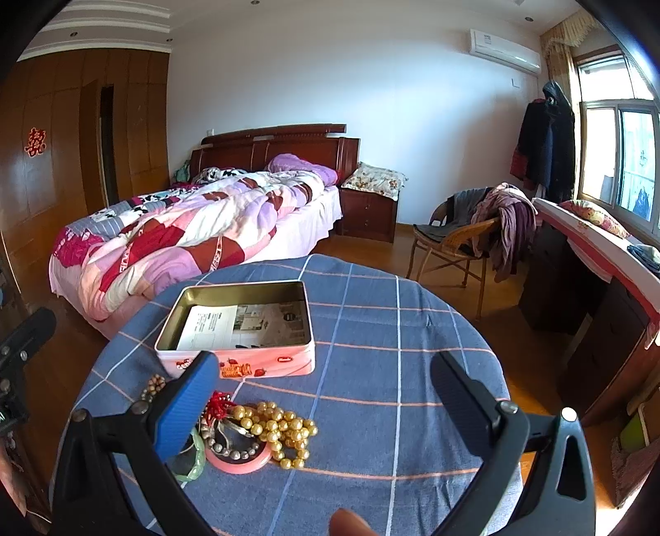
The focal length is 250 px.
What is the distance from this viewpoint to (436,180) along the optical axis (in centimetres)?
215.5

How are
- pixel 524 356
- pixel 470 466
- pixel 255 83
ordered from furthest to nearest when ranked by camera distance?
pixel 255 83 > pixel 524 356 > pixel 470 466

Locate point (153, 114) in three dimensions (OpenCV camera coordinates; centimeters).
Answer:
(-230.8, -230.0, 231.0)

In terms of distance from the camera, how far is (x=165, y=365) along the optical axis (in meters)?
0.25

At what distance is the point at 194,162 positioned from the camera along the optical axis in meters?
2.57

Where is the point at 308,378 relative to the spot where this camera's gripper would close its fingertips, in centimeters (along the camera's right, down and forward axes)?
(-1.7, 7.7, 15.2)

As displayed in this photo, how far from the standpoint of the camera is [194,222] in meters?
0.91

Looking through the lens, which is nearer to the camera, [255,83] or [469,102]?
[469,102]

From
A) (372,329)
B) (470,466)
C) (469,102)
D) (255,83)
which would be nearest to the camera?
(470,466)

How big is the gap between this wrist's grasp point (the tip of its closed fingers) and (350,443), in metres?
0.14

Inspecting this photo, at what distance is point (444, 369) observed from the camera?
88mm

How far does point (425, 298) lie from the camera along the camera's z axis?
1.335 ft

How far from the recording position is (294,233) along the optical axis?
134.0 cm

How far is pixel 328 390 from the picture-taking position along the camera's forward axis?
0.871 feet

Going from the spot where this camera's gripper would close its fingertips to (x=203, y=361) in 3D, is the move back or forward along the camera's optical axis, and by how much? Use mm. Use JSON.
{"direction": "back", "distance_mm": 35}

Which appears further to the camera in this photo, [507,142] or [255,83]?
[255,83]

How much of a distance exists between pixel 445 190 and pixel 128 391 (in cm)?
264.4

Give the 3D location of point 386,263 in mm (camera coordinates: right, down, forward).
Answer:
(492, -136, 1879)

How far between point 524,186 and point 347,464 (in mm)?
2379

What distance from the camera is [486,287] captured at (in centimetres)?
154.9

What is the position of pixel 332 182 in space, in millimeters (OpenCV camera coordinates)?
(89, -853, 2063)

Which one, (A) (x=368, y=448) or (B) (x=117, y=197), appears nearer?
(A) (x=368, y=448)

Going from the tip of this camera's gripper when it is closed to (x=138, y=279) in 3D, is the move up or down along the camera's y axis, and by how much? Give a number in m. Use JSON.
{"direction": "up", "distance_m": 0.042}

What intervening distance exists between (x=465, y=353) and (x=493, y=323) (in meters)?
1.25

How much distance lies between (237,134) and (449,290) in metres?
2.62

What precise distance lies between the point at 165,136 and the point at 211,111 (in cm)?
93.2

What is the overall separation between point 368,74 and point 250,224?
83.63 inches
